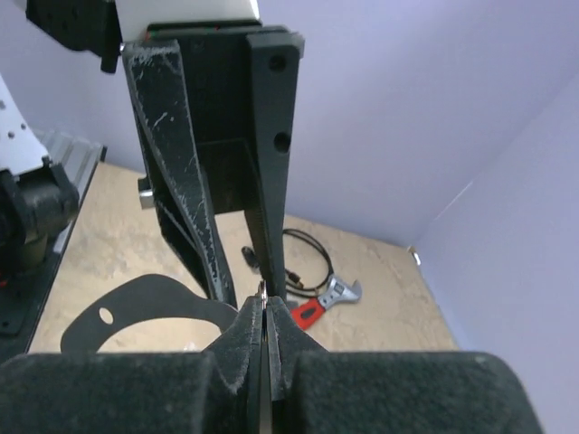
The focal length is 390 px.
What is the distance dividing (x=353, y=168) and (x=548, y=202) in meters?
0.36

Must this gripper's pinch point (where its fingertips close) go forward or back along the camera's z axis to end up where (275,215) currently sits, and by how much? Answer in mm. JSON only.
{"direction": "forward", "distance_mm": 26}

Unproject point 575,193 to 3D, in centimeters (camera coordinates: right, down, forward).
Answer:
(49.2, -4.1, 69.4)

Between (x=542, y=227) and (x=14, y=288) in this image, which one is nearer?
(x=14, y=288)

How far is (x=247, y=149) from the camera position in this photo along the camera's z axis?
0.604 feet

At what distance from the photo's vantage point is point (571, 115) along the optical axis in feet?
2.42

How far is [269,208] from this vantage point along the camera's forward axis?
172mm

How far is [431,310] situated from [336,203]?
29.8 cm

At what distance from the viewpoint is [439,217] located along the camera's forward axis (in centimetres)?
94.8

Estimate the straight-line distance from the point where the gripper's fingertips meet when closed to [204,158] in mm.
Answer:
79

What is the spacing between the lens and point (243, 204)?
0.22 meters

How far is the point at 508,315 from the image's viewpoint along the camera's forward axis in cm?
73.2

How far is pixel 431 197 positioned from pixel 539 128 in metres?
0.24

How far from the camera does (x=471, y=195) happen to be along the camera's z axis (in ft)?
2.89

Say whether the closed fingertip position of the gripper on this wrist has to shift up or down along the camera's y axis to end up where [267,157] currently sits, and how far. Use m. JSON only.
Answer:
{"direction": "up", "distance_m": 0.054}

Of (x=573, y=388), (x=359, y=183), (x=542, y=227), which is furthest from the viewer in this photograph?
(x=359, y=183)

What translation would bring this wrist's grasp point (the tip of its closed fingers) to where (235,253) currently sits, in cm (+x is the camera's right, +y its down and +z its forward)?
(-8.4, 3.5, 52.2)

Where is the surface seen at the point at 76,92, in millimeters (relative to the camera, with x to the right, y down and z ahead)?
(-354, -207, 634)

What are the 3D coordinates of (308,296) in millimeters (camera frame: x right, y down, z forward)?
(32, 135, 673)

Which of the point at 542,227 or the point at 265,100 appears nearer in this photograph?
the point at 265,100

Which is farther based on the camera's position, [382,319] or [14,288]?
[382,319]

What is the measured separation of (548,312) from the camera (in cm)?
67.4

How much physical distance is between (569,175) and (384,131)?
1.077 ft

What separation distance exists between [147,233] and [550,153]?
741 millimetres

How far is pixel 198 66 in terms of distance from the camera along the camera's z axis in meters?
0.16

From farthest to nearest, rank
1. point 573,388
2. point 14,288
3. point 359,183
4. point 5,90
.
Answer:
1. point 359,183
2. point 573,388
3. point 14,288
4. point 5,90

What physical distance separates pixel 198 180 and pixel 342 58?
57.4cm
